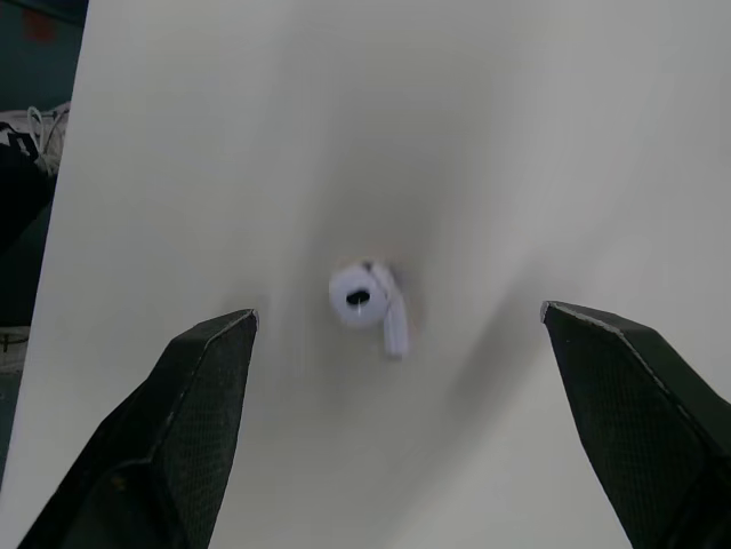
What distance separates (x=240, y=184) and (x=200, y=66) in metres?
0.03

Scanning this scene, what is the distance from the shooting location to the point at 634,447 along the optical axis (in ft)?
0.22

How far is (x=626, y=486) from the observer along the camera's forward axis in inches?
2.74

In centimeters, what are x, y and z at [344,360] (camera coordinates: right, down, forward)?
(-0.7, 2.5, 12.8)

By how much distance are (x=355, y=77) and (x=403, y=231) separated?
0.04 m

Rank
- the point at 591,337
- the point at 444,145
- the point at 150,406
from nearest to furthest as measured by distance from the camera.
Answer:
1. the point at 150,406
2. the point at 591,337
3. the point at 444,145

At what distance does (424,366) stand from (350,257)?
0.04 m

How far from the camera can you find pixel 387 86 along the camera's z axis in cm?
10.4

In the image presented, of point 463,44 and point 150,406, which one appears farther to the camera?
point 463,44

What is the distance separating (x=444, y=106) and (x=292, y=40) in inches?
1.52

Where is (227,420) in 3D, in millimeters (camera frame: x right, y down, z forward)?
(-26, 27, 83)

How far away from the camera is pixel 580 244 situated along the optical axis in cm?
12.0

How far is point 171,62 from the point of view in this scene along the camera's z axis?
0.335 ft

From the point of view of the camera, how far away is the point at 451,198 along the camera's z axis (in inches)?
4.47

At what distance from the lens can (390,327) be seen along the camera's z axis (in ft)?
0.41

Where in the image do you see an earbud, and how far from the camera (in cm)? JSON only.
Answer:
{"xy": [362, 295], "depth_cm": 12.1}

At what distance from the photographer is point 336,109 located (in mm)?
106

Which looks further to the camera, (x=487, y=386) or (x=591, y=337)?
(x=487, y=386)
